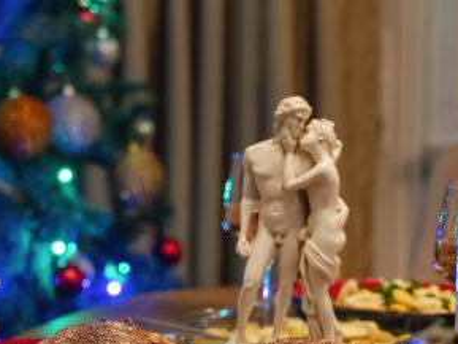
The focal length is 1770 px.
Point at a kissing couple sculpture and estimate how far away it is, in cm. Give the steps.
Position in the image: (293, 217)
Edges: (278, 338), (297, 97)
Size in pixels = √((297 - 278)² + (338 - 97)²) = 242 px
True size ≈ 21.9 cm
Distance = focal length · true size / size in pixels = 1770 · 21.9 / 242 = 160.2 cm
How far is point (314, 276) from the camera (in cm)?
162.5
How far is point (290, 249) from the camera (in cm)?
163.1
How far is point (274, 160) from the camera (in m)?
1.60
